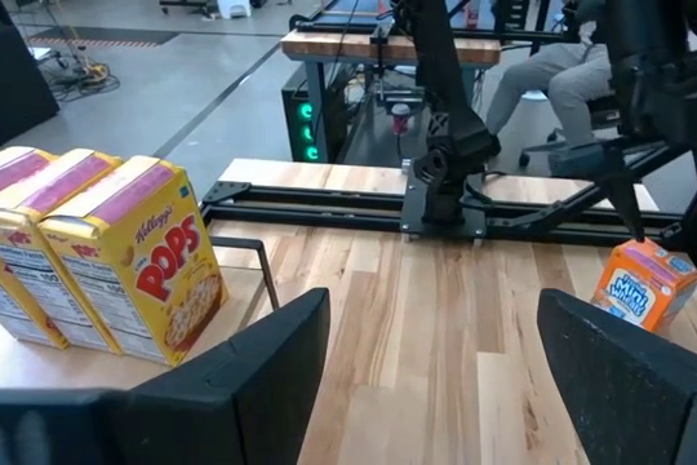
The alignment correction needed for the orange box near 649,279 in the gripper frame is 9.4 in to the right and 5.1 in down.
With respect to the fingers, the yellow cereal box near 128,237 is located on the left.
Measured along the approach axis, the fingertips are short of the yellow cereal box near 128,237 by 4.8 in.
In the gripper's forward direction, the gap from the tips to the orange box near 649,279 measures 11.1 in.
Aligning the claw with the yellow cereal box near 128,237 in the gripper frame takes 6.5 in to the left and 1.0 in down.
